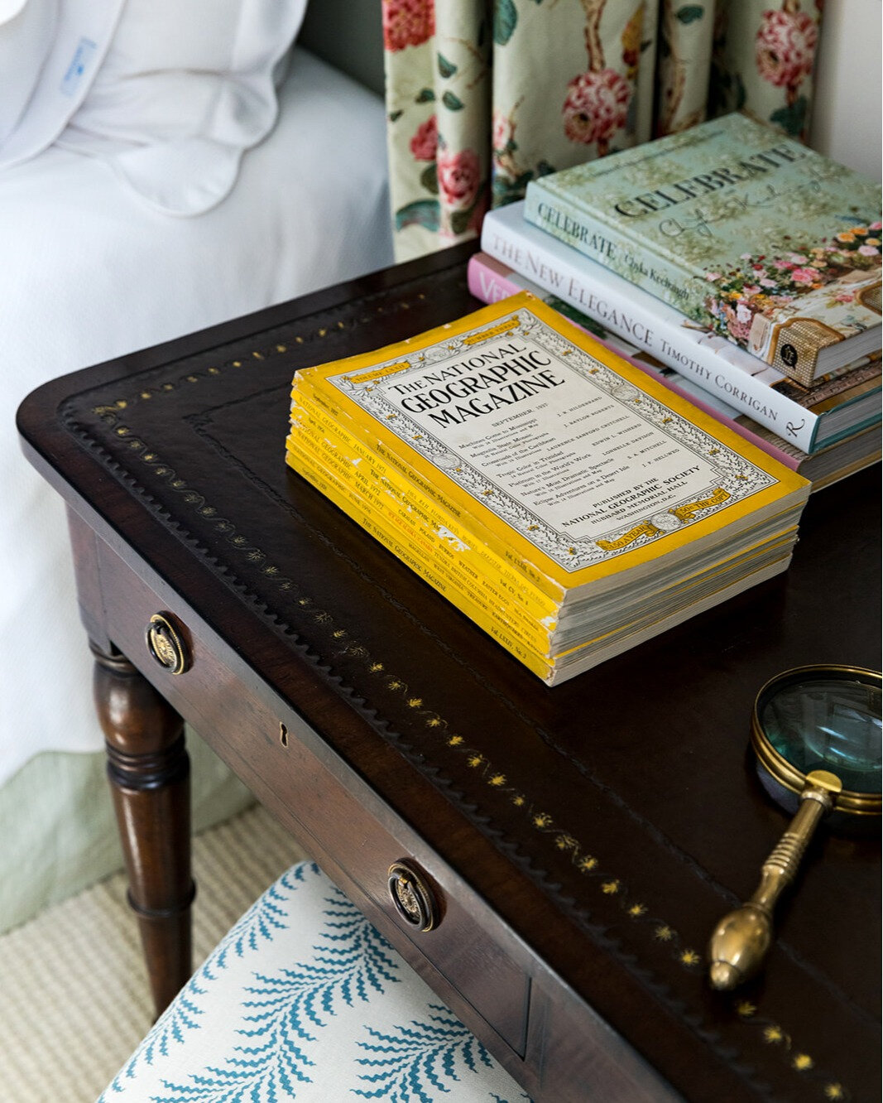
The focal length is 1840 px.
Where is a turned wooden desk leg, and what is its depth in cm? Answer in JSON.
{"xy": [150, 816], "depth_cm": 147.8}
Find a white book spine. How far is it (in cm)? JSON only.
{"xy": [646, 323], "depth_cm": 130.7}
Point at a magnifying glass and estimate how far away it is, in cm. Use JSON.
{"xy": [808, 786], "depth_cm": 103.9}
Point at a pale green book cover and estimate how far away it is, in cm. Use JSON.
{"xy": [733, 236], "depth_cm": 132.1}
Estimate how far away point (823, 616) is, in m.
1.18
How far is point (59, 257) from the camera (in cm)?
151.1
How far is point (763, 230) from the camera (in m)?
1.33
